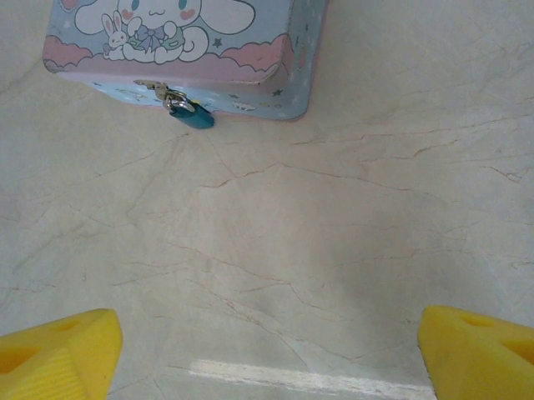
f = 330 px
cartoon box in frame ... yes
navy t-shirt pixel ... navy t-shirt not found
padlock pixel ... column 193, row 115
